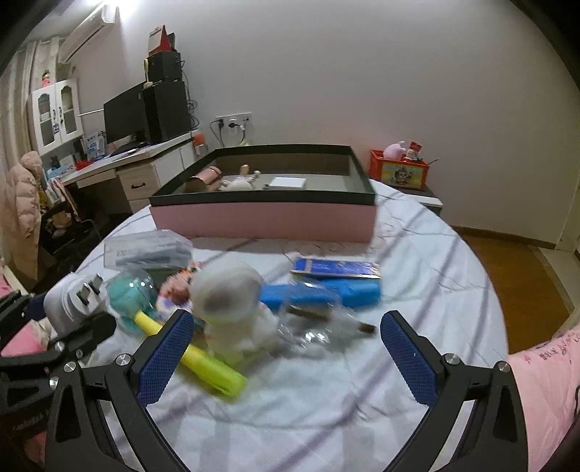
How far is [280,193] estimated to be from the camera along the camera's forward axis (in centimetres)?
22.3

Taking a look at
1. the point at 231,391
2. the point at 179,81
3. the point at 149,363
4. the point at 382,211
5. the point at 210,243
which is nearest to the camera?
the point at 149,363

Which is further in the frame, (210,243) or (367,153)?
(367,153)

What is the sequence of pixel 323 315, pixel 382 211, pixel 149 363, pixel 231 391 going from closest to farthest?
pixel 149 363, pixel 231 391, pixel 323 315, pixel 382 211

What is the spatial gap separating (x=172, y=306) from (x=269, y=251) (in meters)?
0.117

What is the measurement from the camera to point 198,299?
11.5 centimetres

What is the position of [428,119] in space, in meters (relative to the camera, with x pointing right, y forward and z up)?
(0.886, 1.001, 0.798)

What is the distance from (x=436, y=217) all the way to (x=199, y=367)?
34.2 cm

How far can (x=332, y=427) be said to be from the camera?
100mm

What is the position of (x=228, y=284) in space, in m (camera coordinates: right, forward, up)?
(-0.032, 0.121, -0.020)

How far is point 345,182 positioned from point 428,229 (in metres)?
0.176

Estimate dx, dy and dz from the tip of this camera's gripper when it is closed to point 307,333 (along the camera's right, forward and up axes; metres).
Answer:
(0.015, 0.028, -0.026)

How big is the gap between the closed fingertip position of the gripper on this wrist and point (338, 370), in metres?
0.057

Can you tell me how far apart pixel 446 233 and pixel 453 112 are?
1373 millimetres

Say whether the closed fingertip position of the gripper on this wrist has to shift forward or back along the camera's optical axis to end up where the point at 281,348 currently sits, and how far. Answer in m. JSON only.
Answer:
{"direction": "forward", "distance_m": 0.020}

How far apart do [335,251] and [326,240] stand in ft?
0.067

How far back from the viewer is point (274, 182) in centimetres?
32.5

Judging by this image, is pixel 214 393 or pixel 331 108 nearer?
pixel 214 393

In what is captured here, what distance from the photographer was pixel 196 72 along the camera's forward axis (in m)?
1.018

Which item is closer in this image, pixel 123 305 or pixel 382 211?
pixel 123 305

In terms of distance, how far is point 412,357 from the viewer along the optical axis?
7.2 centimetres

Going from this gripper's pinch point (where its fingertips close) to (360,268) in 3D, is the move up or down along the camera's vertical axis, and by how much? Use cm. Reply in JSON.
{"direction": "up", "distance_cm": 2.0}

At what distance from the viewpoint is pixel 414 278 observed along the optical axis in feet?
0.621

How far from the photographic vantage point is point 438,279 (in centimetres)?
18.3

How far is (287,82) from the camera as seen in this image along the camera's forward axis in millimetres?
1035

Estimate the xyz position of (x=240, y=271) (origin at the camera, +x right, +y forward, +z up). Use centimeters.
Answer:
(-2.7, 13.1, -1.3)

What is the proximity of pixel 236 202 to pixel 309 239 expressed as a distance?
3.55 inches
